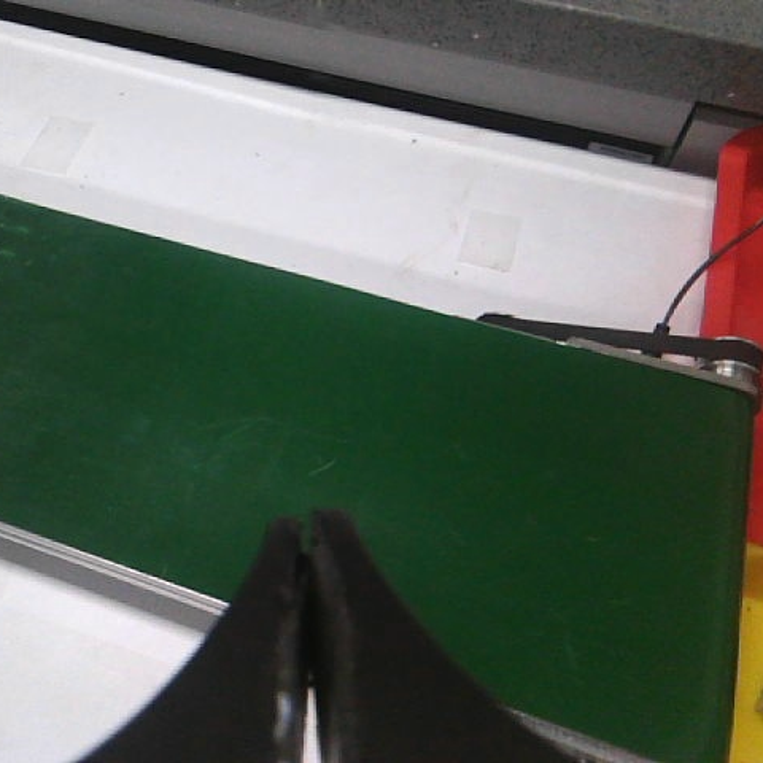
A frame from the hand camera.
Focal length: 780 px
Input: From the wrist camera, does the red plastic tray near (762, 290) show up left or right of the gripper?
Output: right
Input: find the forward offset of the red plastic tray from the fingertips along the tool axis
Answer in m.
Output: 0.312
